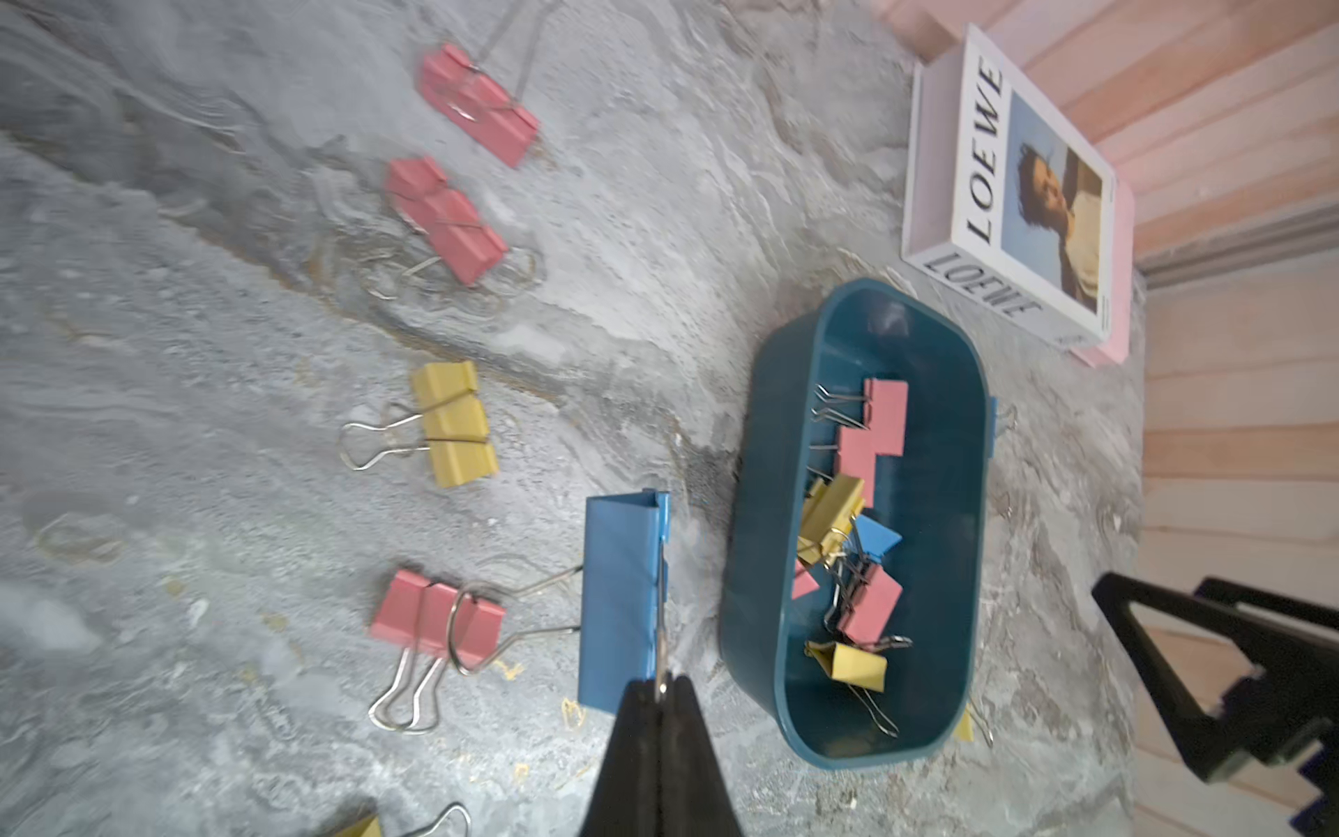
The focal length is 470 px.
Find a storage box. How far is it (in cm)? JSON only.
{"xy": [1011, 187], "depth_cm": 38.1}
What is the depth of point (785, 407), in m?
0.25
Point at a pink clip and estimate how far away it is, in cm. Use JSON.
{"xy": [457, 88], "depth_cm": 21.0}
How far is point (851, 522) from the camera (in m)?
0.30
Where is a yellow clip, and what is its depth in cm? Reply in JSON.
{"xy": [848, 664], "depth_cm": 29.3}
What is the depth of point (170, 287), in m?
0.17
